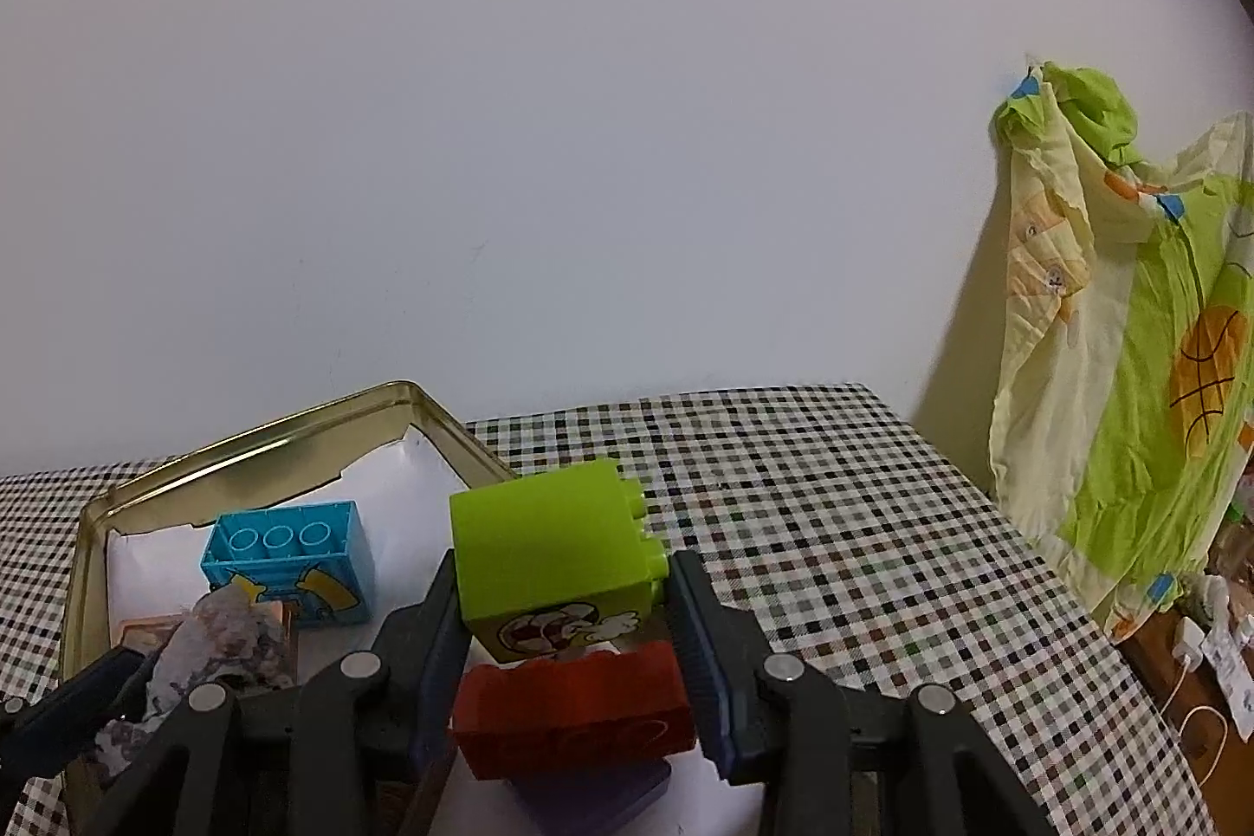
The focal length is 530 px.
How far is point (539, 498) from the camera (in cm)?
11.2
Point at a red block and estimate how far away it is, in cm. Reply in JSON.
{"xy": [544, 715], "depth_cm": 11.3}
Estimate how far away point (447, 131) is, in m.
0.25
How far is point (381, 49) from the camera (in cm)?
21.5
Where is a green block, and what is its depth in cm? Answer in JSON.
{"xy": [559, 566], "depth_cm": 10.3}
